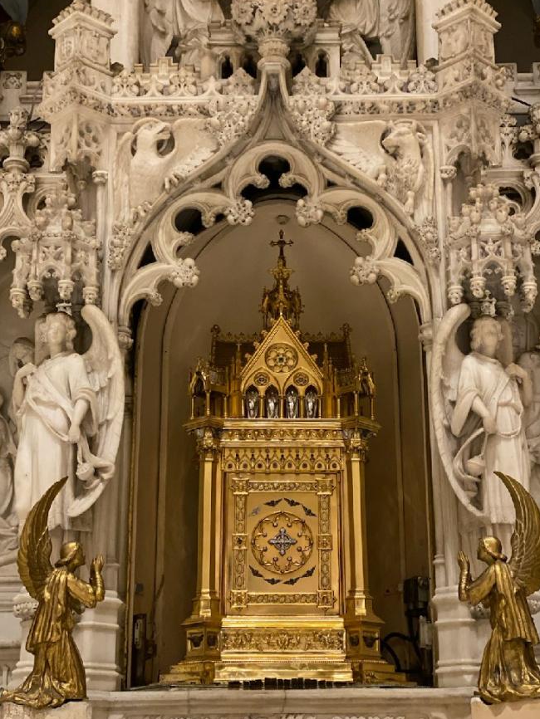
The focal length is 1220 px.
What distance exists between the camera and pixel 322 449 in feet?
30.3

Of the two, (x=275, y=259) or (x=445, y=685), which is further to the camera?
(x=275, y=259)

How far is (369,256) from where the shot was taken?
8343mm

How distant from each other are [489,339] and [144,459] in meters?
2.95

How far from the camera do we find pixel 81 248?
8075mm

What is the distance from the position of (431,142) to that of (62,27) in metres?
2.73

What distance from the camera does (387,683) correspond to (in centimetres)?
828

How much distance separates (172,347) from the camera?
9911 mm

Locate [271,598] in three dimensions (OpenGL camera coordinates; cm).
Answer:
(1, -174, -891)

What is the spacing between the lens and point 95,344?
26.5ft

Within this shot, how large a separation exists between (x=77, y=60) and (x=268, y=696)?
4.47 meters

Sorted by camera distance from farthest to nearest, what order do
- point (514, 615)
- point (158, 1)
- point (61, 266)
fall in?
point (158, 1), point (61, 266), point (514, 615)

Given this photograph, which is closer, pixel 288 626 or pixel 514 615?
pixel 514 615

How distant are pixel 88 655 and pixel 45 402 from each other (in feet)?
5.26

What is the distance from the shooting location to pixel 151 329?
9.65 m

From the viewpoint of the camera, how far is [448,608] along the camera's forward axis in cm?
769

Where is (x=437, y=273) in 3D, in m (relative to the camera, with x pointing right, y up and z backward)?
(1.14, 0.58, -8.29)

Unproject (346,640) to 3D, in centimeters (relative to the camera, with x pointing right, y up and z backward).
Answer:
(54, -201, -871)

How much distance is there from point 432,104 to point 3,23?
11.7 feet

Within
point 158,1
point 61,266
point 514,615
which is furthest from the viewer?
point 158,1

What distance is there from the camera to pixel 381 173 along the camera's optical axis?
334 inches

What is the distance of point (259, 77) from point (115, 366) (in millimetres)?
2389

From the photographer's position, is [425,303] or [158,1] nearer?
[425,303]
